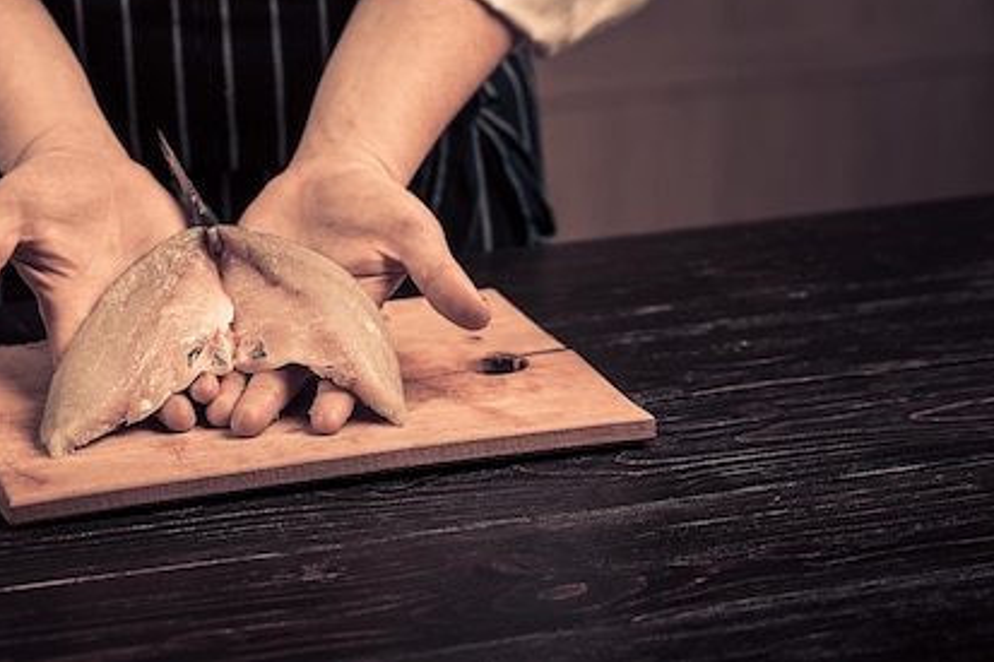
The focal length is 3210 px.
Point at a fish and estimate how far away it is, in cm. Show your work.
Pixel: (217, 328)
Edge pixels: (63, 357), (367, 299)
Size in the image = √((367 - 63)² + (357 - 299)²) = 309 px
True size ≈ 23.5 cm
Distance = focal length · true size / size in the image = 3210 · 23.5 / 309 = 244.1 cm
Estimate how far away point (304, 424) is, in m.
2.409
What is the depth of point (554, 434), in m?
2.384
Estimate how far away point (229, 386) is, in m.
2.434
